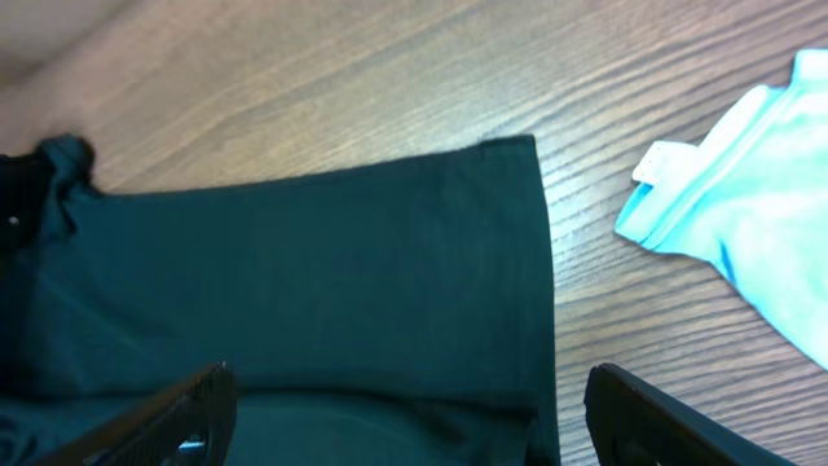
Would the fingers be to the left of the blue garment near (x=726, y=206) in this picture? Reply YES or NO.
YES
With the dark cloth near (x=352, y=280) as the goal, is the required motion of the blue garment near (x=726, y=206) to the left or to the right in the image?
left
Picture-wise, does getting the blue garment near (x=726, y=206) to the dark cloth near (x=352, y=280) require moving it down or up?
down
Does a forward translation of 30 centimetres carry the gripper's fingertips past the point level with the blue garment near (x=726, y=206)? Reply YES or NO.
YES
